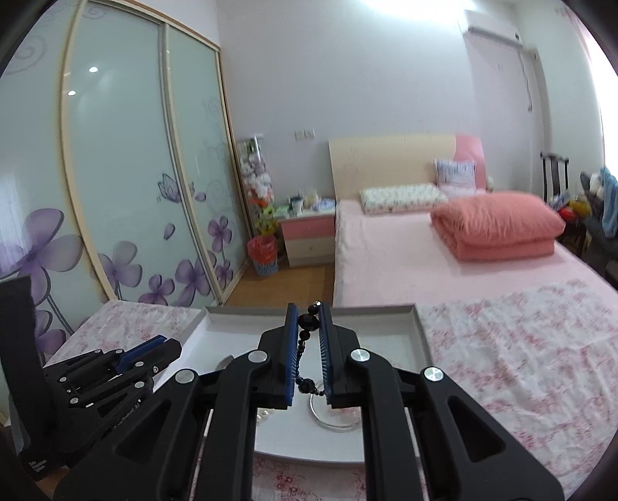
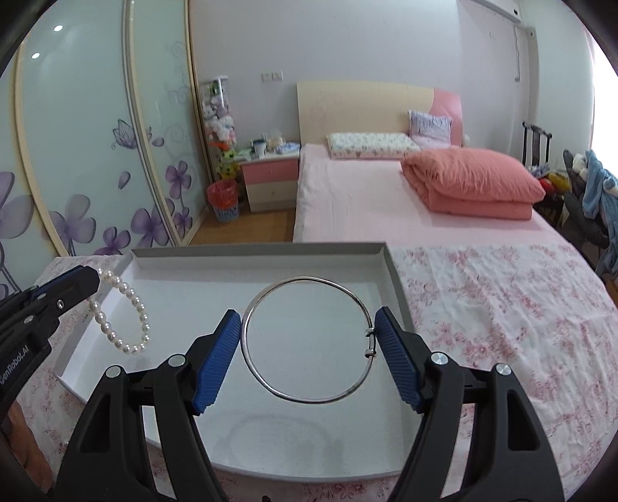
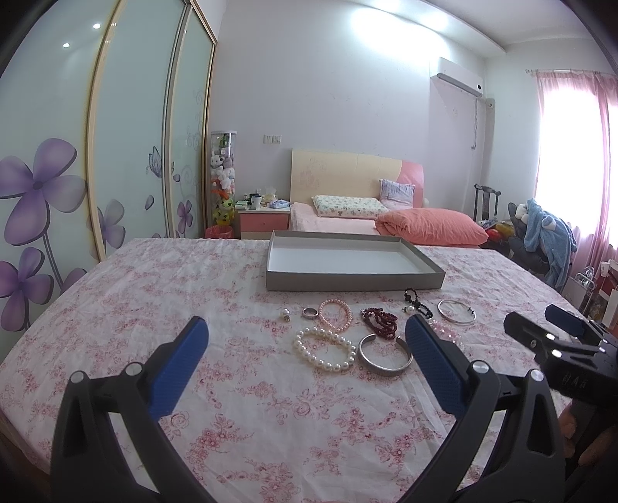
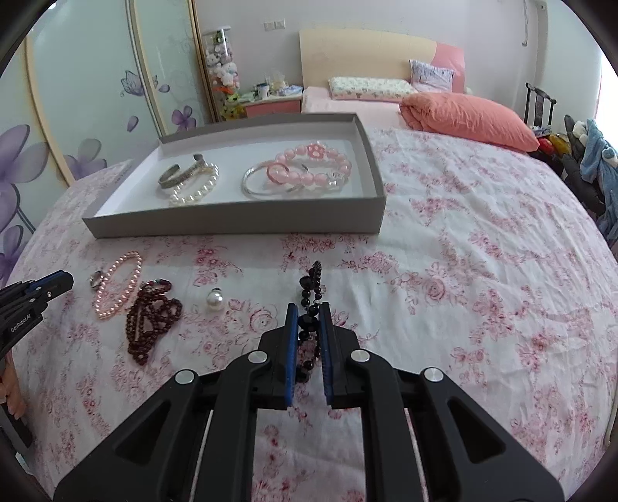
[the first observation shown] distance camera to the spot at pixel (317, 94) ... 1.8 meters
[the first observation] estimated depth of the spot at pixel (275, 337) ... 0.1 meters
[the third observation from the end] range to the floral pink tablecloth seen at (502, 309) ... 0.2 meters
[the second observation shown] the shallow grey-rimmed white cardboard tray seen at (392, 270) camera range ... 0.2 meters
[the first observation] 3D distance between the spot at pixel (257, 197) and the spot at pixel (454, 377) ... 2.0 meters
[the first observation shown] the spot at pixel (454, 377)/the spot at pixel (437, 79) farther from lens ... the spot at pixel (437, 79)
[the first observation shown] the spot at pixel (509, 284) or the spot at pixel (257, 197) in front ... the spot at pixel (509, 284)
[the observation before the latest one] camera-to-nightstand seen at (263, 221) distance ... 2.1 meters
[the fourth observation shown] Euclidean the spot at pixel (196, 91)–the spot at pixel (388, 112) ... 1.6 meters
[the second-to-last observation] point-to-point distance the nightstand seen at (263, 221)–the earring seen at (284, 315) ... 1.9 meters
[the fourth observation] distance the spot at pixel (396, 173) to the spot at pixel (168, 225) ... 0.2 meters
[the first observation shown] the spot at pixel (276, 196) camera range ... 2.2 meters
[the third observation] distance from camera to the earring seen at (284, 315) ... 0.3 meters
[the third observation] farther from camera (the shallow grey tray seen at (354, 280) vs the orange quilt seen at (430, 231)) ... the orange quilt
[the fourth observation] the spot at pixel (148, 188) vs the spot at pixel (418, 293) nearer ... the spot at pixel (418, 293)
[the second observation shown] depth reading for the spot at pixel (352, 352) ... 0.2 meters
